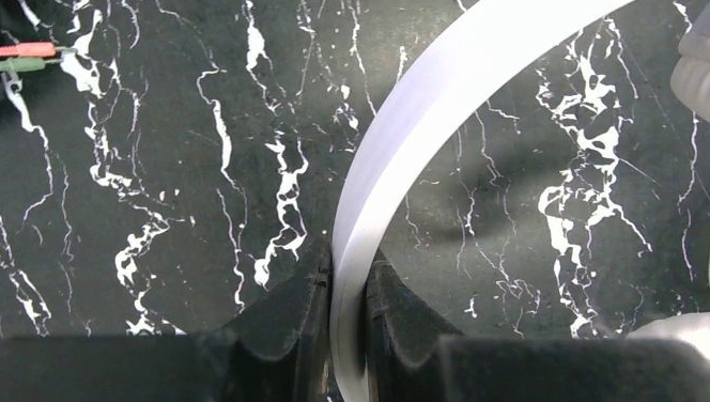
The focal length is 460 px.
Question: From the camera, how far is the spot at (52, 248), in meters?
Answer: About 0.355 meters.

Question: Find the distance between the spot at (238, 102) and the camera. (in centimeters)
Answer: Looks like 32.2 centimeters.

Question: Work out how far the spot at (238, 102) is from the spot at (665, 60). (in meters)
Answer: roughly 0.289 meters

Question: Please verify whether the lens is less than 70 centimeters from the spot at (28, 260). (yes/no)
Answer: yes

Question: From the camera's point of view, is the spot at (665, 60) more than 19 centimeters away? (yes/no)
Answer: yes

